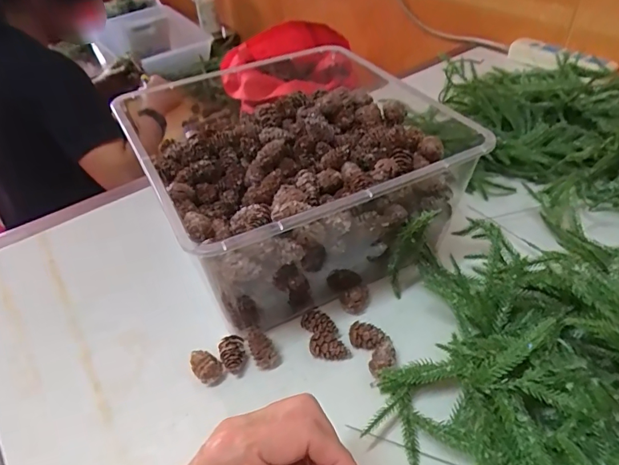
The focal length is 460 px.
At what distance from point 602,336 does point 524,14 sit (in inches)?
28.60

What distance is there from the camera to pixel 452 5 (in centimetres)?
105.0

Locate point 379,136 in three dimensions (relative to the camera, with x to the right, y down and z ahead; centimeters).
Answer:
(7.2, -9.9, 47.1)

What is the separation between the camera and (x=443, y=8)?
105.5 cm

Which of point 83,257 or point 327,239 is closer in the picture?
point 327,239

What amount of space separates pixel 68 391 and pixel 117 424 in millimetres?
59

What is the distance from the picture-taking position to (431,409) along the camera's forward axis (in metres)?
0.38

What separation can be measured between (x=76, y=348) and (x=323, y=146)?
1.018 ft

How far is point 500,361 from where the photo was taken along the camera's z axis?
0.33 meters

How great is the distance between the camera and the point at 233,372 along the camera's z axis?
403mm

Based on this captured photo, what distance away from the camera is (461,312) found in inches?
15.82

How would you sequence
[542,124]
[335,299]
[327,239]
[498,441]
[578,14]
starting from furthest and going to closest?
[578,14] > [542,124] > [335,299] > [327,239] > [498,441]

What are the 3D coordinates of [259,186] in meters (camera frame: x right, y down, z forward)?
(-0.050, -0.046, 0.457)

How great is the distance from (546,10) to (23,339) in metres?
0.96

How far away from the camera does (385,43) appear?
112.6cm

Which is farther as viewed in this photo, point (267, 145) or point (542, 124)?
point (542, 124)

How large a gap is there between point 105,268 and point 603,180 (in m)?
0.59

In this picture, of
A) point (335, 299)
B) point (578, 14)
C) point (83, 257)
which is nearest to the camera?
point (335, 299)

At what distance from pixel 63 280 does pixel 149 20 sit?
116.5cm

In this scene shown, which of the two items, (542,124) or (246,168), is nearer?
(246,168)

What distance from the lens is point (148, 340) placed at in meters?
0.44

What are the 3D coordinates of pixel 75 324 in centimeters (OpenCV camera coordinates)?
(-23.5, 9.2, 45.6)

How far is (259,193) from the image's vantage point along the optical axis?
0.46 m
